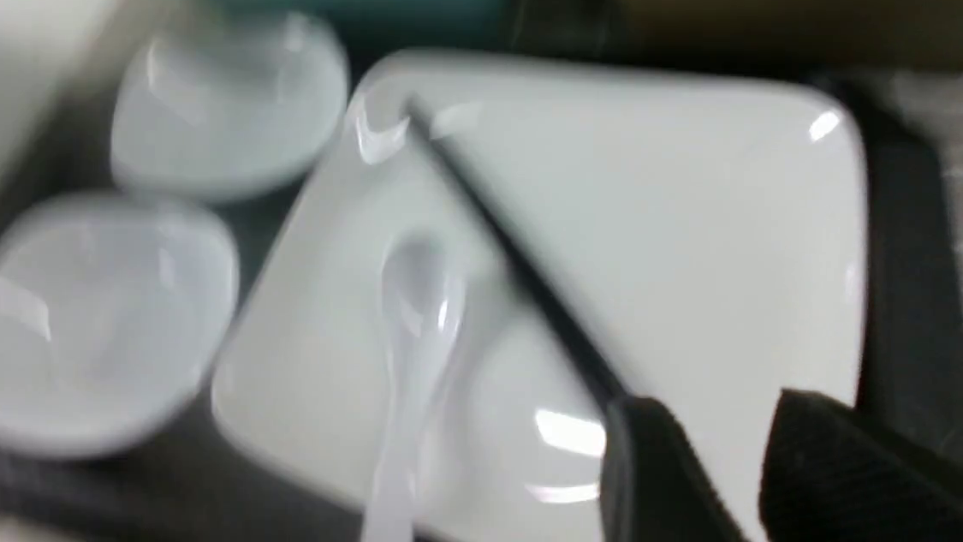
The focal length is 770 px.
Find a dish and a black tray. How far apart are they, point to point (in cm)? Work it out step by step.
Dish: pixel (82, 339), depth ≈ 35.9 cm
Black tray: pixel (181, 491), depth ≈ 31.2 cm
Gap across the image ≈ 8.2 cm
Depth gap = 35.9 - 31.2 = 4.7 cm
Distance = √(gap across the image² + depth gap²) = √(8.2² + 4.7²) = 9.5 cm
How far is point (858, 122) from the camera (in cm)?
33.4
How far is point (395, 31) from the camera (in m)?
0.437
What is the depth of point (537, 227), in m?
0.351
